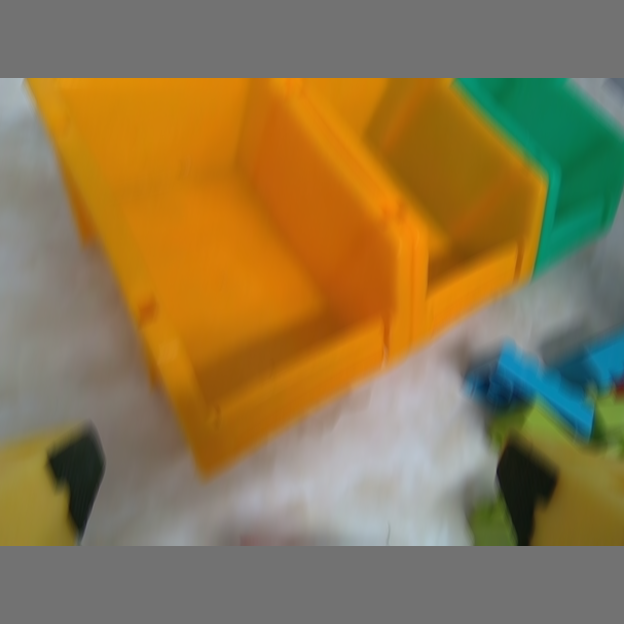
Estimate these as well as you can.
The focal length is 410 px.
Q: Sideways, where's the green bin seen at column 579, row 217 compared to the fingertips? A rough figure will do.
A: Right 0.21 meters
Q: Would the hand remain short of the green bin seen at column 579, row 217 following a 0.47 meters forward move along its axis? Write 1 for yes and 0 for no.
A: 0
